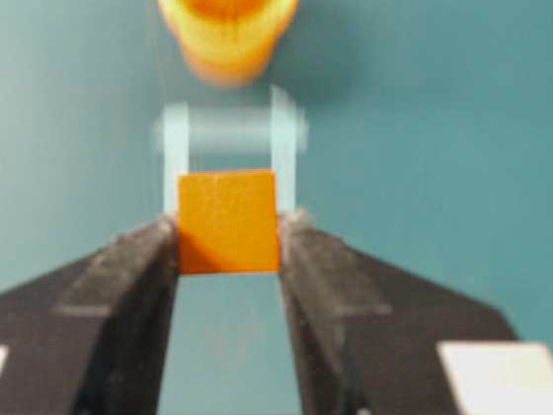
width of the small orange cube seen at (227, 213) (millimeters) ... 24
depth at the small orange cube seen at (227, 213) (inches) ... 6.1
